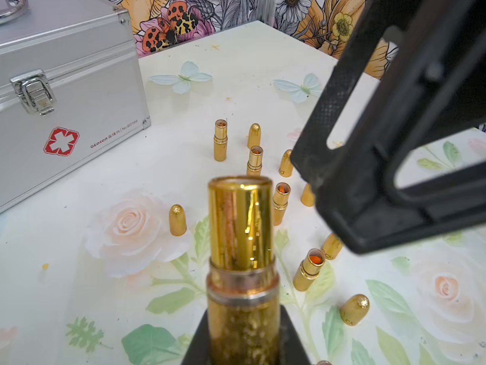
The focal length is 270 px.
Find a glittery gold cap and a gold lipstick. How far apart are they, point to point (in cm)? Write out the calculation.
Glittery gold cap: at (240, 194), depth ~ 6.3 cm
Gold lipstick: at (243, 279), depth ~ 6.5 cm
Offset in the image plane ~ 1.9 cm
Depth offset = 6.5 - 6.3 = 0.2 cm
Total distance = sqrt(offset in the image plane**2 + depth offset**2) = sqrt(1.9**2 + 0.2**2) = 1.9 cm
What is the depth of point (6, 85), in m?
0.261
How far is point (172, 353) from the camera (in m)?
0.245
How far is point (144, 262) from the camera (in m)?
0.297
